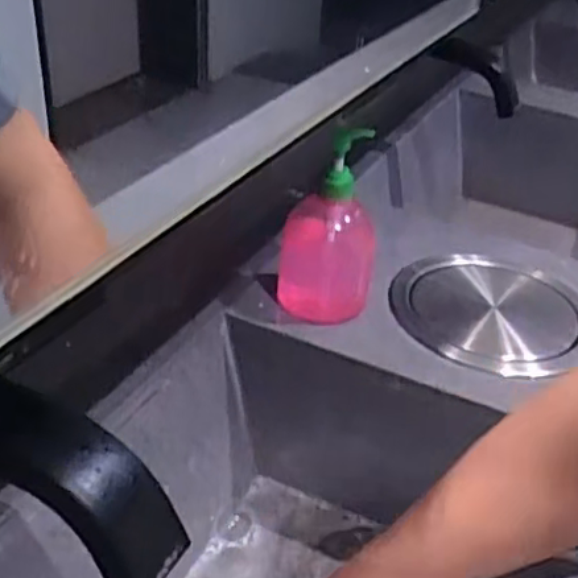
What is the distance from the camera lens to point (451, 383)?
67.0 centimetres

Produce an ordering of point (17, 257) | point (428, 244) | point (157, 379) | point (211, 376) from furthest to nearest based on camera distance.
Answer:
point (428, 244)
point (211, 376)
point (157, 379)
point (17, 257)

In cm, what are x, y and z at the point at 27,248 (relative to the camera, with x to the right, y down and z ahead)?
(-16.7, -2.5, 51.7)

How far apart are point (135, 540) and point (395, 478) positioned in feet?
1.287

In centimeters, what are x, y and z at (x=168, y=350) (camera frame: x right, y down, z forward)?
(-10.2, 5.3, 67.9)

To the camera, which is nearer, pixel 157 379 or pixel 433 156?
pixel 157 379

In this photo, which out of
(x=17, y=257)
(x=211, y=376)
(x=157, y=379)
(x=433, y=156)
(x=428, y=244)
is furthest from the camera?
(x=433, y=156)

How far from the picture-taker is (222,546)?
735 mm

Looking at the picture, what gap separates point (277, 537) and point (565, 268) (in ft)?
1.327

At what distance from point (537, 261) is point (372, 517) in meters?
0.321

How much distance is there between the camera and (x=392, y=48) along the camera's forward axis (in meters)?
1.709

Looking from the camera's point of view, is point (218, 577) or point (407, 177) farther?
point (407, 177)

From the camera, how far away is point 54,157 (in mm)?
508

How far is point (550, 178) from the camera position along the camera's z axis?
1.229 meters

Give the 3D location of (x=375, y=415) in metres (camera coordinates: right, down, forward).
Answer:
(0.078, 0.114, 0.707)

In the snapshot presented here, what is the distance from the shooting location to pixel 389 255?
0.808 meters

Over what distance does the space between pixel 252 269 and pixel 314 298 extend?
96 mm

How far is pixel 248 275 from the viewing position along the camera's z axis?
31.22 inches

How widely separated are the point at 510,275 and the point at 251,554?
37.9cm

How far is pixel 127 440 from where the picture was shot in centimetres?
62.8

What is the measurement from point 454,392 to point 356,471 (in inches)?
5.56

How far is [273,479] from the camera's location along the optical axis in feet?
2.630

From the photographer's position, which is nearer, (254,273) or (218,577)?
(218,577)
